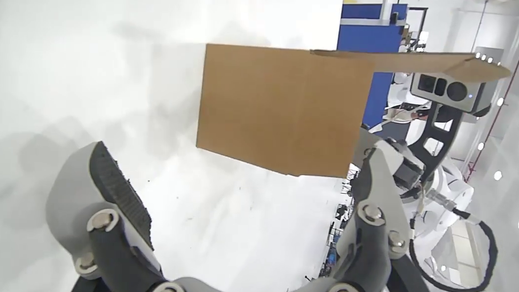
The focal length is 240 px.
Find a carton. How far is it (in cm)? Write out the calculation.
Location: (279, 117)
Edge pixels: (351, 156), (355, 52)
Apparent span = sqrt((355 - 351)**2 + (156 - 52)**2) = 104 px
Physical span ~ 6.4 cm
Distance = focal length * physical span / apparent span = 240 * 6.4 / 104 = 14.8 cm
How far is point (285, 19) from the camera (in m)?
0.275
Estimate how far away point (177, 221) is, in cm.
19.1
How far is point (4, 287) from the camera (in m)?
0.095
